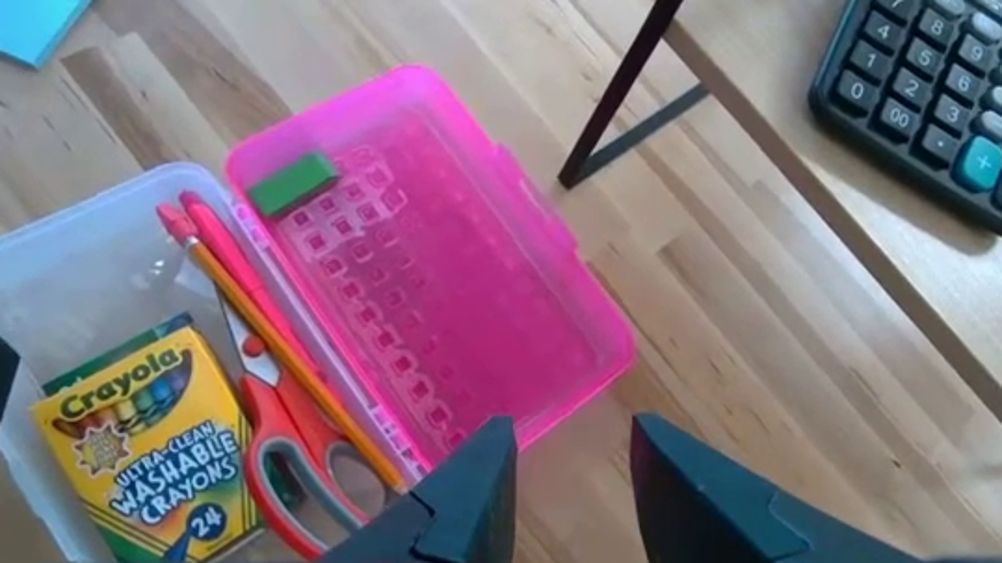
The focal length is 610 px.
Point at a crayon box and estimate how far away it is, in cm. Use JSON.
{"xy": [144, 426], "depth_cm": 26.5}
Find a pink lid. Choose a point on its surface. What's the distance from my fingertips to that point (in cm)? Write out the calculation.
Where the fingertips would meet: at (582, 438), depth ≈ 10.9 cm
Pink lid: at (435, 272), depth ≈ 35.2 cm
Forward = object depth - fingertip depth = 35.2 - 10.9 = 24.3 cm
Right of the fingertips ≈ -6.2 cm
Down from the fingertips ≈ -5.6 cm
Straight-line distance = √(forward² + right² + down²) = √(24.3² + (-6.2)² + (-5.6)²) = 25.7 cm
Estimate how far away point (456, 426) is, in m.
0.330
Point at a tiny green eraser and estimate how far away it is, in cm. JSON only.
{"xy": [309, 175], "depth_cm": 34.3}
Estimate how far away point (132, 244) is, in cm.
31.0
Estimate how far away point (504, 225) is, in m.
0.367
